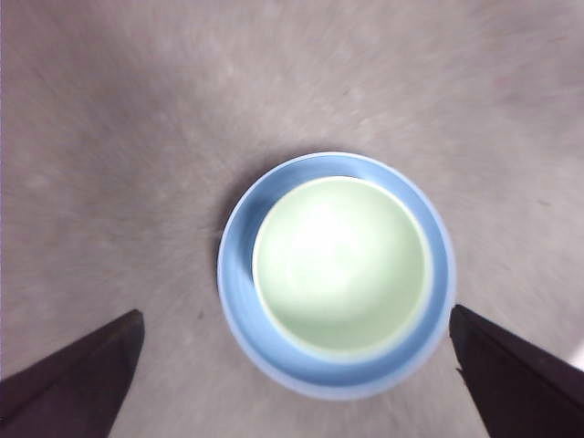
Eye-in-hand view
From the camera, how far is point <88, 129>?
13.9 inches

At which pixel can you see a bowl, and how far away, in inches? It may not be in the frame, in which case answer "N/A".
<339, 265>, 14.2 inches

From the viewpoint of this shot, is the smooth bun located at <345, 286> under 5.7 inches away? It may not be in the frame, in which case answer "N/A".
N/A

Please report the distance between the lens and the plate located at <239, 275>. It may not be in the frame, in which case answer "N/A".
13.5 inches

